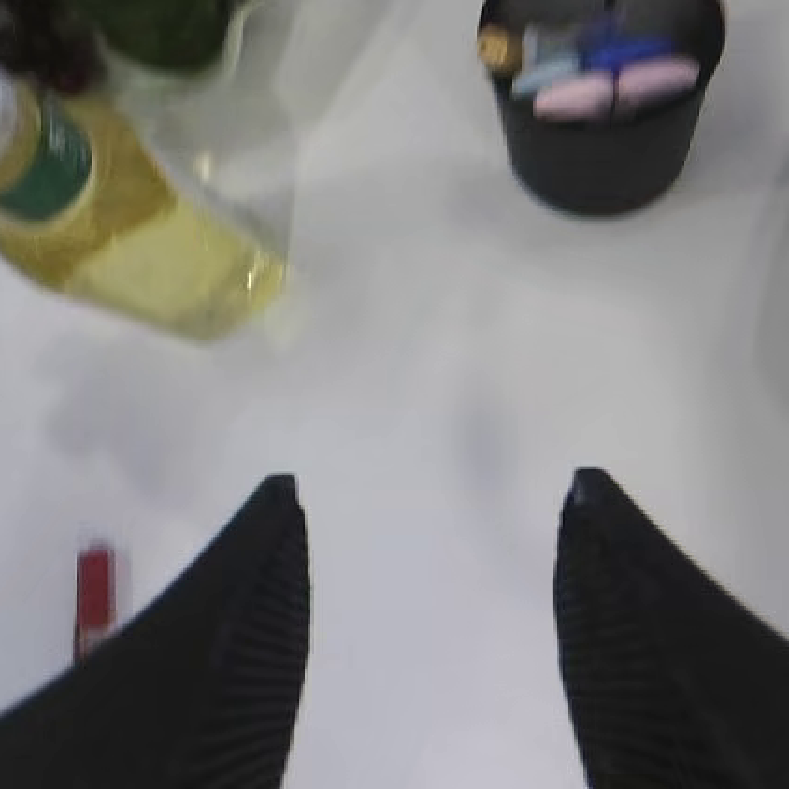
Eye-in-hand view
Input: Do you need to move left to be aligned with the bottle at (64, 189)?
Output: Yep.
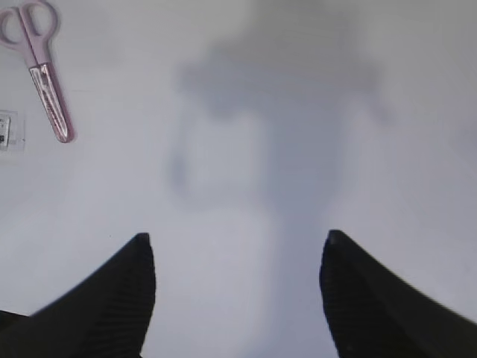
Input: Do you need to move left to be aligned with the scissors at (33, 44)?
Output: Yep.
